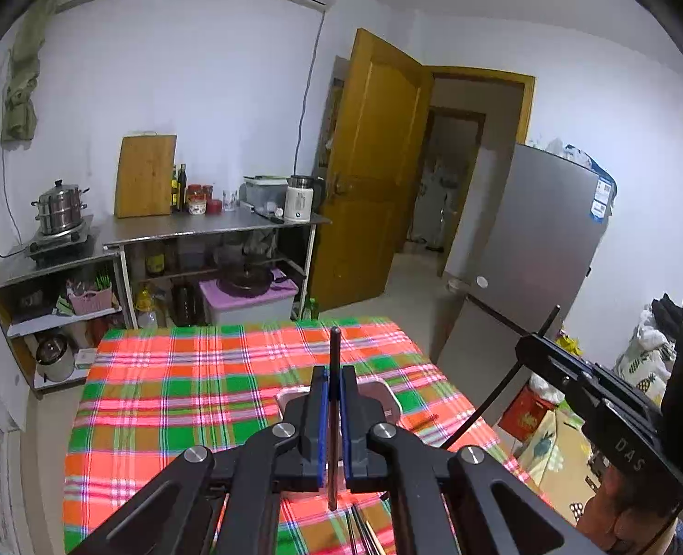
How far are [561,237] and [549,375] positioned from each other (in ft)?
3.71

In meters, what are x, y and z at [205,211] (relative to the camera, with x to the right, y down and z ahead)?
(-0.728, -0.369, 1.379)

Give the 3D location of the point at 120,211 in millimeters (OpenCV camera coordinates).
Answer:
(-1163, -379, 1144)

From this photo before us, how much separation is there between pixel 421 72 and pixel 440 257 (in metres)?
2.68

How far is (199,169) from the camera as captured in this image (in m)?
1.39

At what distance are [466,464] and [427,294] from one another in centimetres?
276.2

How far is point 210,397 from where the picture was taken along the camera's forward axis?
0.41 m

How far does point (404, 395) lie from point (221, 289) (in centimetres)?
125.3

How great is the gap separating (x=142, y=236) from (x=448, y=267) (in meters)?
3.04

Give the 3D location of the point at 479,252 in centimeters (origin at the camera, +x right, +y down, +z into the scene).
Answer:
(149.7, -29.0, 283.6)

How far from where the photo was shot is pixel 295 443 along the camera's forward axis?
0.241ft

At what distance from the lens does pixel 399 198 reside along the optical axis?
2088 mm

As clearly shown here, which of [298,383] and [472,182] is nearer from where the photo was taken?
[298,383]

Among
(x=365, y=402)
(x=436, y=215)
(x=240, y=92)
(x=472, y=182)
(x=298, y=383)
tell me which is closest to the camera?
(x=365, y=402)

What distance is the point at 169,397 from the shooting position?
0.39 metres

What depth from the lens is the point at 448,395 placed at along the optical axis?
0.53m

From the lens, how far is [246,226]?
4.216ft

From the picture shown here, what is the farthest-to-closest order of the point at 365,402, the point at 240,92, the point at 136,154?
the point at 240,92
the point at 136,154
the point at 365,402

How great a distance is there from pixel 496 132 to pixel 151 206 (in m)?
3.10

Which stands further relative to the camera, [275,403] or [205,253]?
[205,253]

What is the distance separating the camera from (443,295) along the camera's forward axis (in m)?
2.75

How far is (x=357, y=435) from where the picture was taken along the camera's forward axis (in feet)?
0.25

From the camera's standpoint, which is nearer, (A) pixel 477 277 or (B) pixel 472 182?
(A) pixel 477 277
